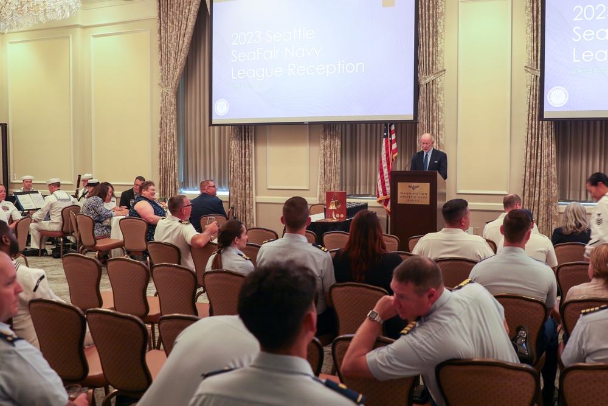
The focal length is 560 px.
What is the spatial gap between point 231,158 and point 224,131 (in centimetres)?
69

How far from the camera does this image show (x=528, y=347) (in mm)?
2695

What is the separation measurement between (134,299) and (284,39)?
252 inches

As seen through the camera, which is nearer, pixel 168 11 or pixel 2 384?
pixel 2 384

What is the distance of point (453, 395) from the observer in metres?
2.14

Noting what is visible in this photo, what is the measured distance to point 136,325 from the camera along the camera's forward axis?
2688mm

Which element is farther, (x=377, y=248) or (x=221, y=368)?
(x=377, y=248)

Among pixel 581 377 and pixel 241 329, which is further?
pixel 581 377

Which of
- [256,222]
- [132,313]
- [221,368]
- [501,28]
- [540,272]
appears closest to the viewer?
[221,368]

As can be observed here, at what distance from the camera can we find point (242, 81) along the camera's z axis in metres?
9.88

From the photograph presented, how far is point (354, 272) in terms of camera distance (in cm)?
368

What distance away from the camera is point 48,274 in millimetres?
8062

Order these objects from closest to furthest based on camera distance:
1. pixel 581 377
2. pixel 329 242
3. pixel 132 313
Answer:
pixel 581 377 < pixel 132 313 < pixel 329 242

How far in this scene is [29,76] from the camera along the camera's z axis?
12.4 meters

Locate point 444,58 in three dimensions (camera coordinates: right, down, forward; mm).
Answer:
(2182, -2244, 8711)

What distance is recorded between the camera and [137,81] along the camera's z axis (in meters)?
11.3

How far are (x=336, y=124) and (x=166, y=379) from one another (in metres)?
8.03

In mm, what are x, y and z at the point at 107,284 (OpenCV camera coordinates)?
(-2575, 1067, 7355)

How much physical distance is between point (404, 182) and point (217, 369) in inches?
214

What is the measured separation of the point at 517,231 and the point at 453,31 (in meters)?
6.09

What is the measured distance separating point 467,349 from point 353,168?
766 cm

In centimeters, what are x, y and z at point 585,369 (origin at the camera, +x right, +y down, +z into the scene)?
(105, 62, 210)

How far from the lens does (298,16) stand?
934cm
